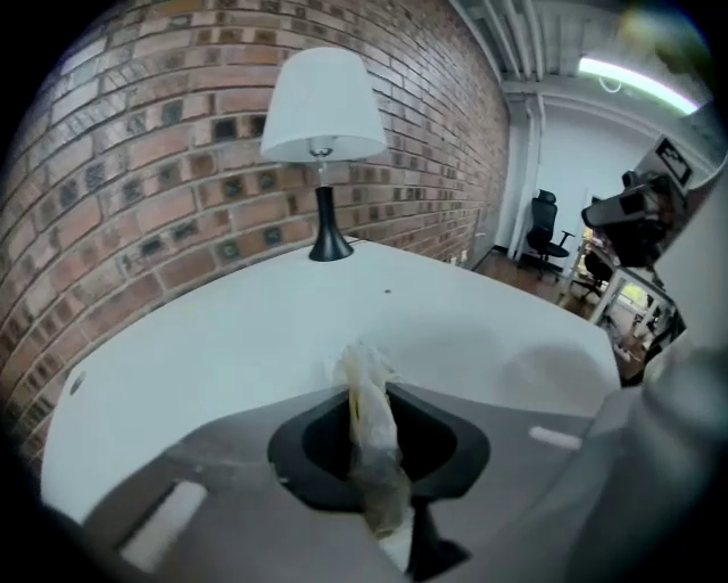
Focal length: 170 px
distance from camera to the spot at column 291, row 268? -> approx. 306 millimeters
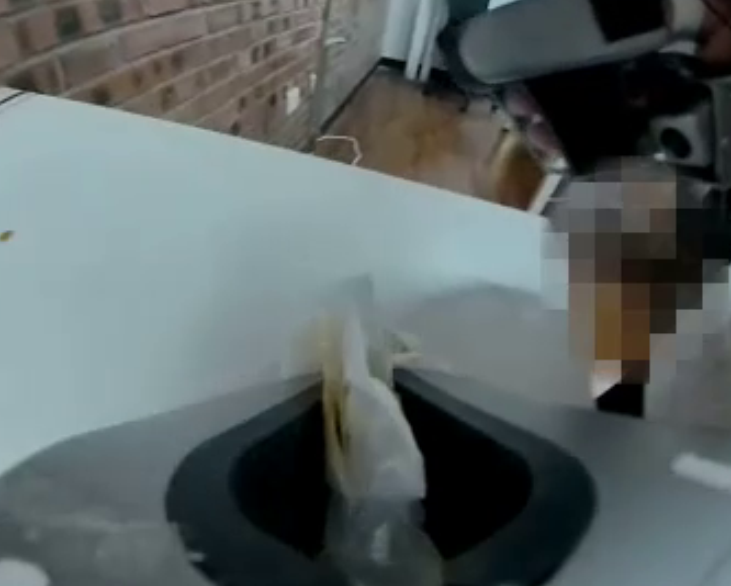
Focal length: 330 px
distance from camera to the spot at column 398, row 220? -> approx. 194 millimeters
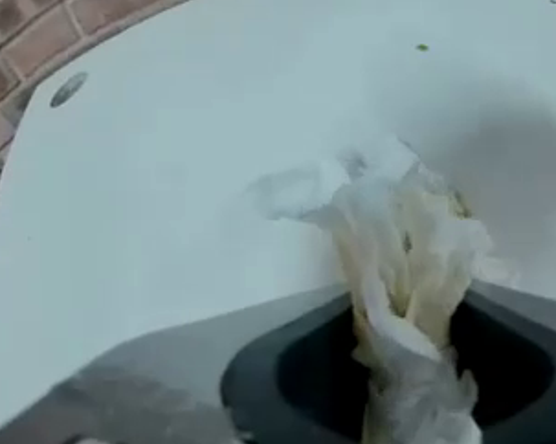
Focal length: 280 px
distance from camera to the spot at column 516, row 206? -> approx. 106 millimeters
